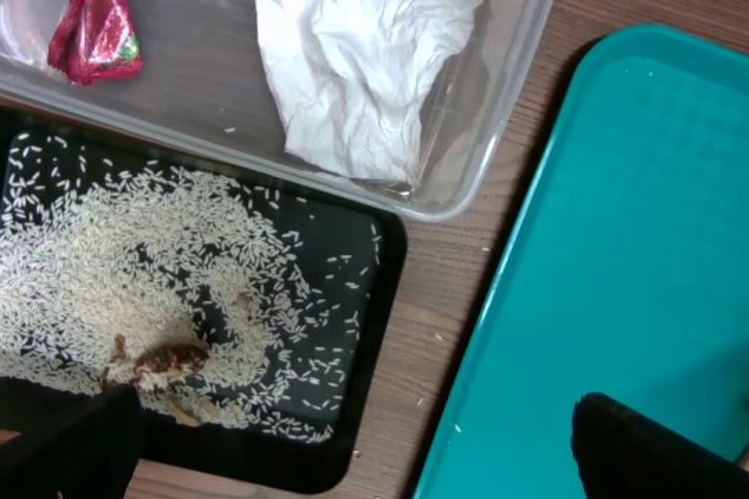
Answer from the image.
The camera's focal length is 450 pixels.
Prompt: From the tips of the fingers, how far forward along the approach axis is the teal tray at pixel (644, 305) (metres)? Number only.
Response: 0.191

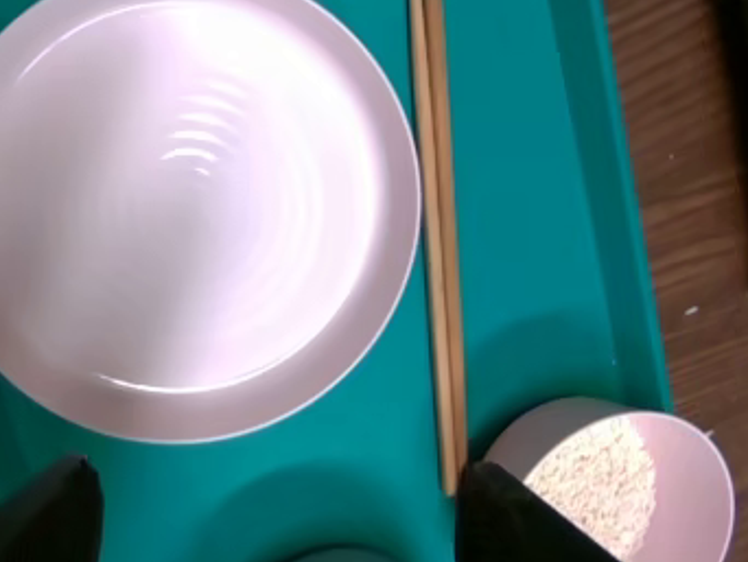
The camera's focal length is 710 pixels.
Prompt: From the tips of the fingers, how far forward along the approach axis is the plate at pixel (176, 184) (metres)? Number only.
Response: 0.197

